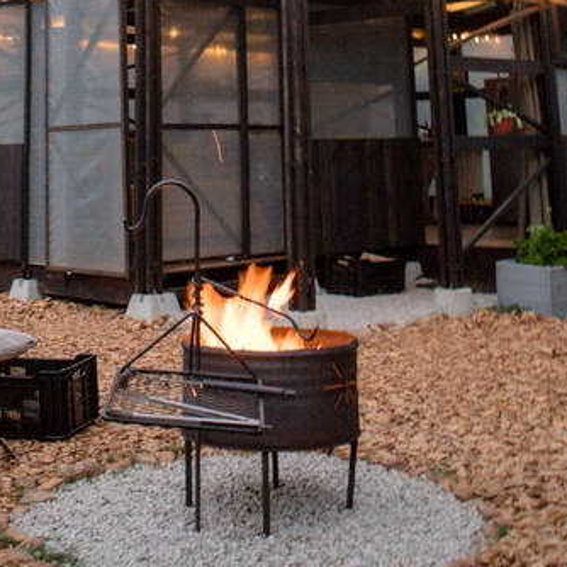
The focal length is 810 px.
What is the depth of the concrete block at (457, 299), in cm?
669.1
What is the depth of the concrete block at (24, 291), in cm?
771.5
